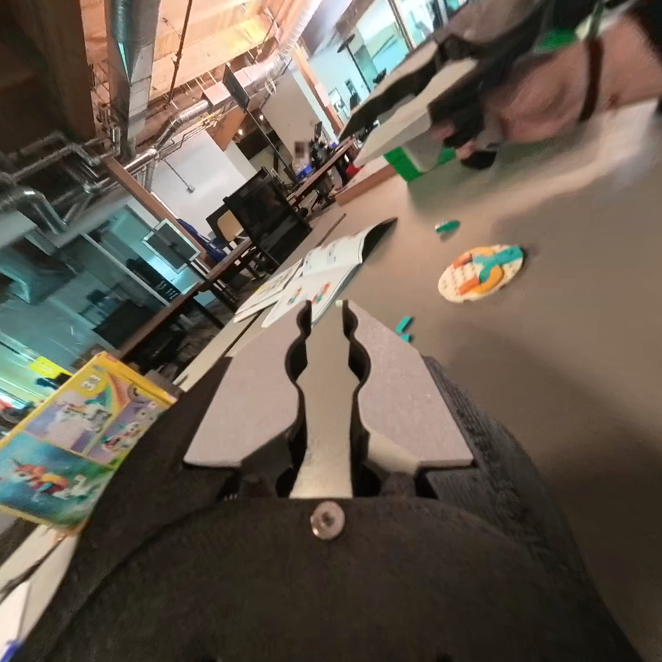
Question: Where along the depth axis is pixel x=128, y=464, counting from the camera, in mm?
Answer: roughly 62 millimeters

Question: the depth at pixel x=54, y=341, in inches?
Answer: roughly 190.1 inches

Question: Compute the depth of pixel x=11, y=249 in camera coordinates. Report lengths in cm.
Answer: roughly 431.4 centimeters

